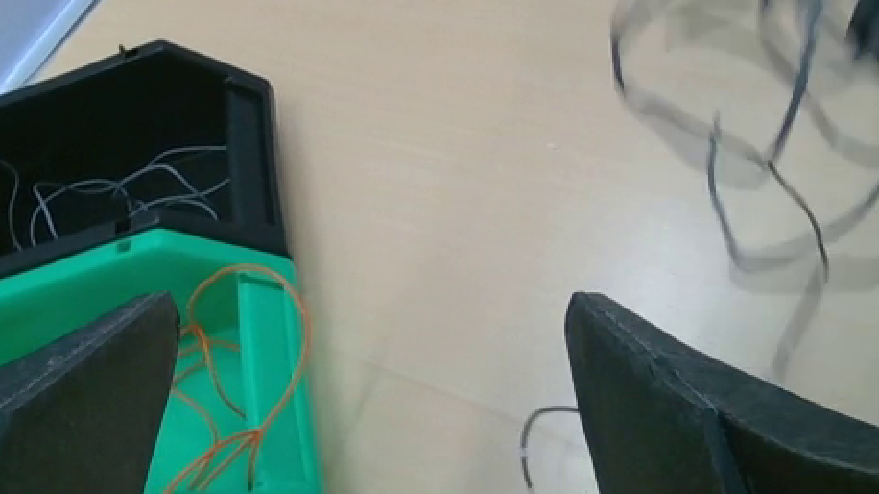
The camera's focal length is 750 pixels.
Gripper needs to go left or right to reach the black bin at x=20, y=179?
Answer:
Left.
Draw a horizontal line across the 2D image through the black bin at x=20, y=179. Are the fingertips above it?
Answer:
No.
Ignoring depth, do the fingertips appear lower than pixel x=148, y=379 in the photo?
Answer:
No.
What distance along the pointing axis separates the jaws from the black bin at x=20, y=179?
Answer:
198 mm.
